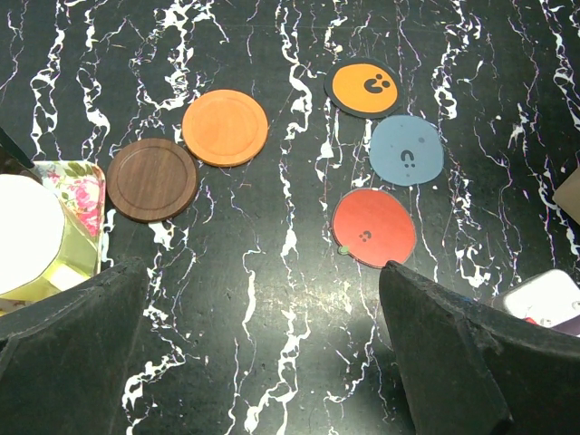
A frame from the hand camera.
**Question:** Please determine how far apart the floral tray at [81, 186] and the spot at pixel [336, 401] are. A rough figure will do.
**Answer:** Approximately 32 centimetres.

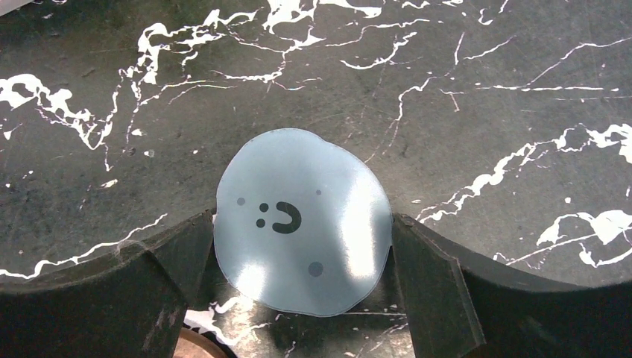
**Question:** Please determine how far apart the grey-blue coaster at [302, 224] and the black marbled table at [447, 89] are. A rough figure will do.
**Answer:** Approximately 10 centimetres.

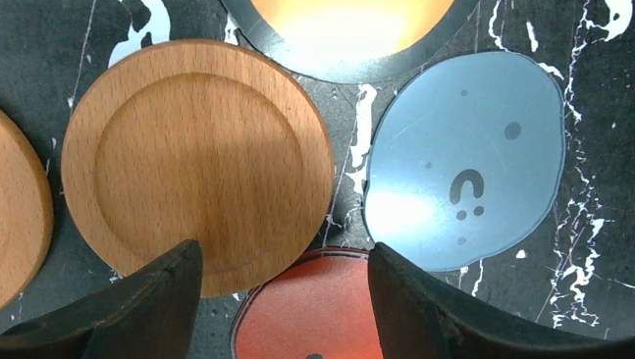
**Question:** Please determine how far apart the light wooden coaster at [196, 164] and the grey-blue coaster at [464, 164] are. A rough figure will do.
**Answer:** Approximately 10 centimetres.

